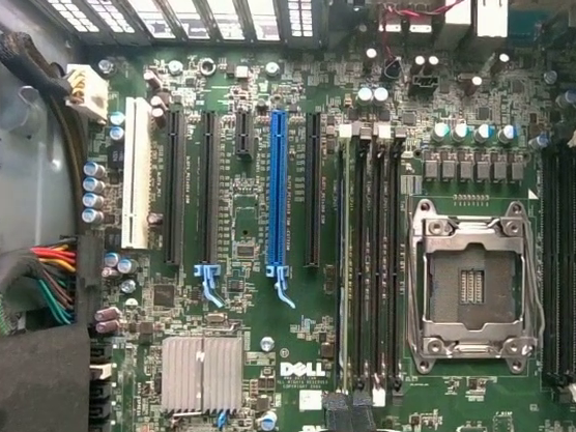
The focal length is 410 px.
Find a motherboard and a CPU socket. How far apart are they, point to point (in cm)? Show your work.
Motherboard: at (343, 222), depth: about 23.3 cm
CPU socket: at (474, 308), depth: about 24.3 cm
Gap in the image plane: about 9.4 cm
Depth gap = 24.3 - 23.3 = 1.0 cm
Straight-line distance = sqrt(gap in the image plane^2 + depth gap^2) = sqrt(9.4^2 + 1.0^2) = 9.5 cm
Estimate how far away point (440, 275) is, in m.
0.243
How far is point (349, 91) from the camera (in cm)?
24.9
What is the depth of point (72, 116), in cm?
23.0
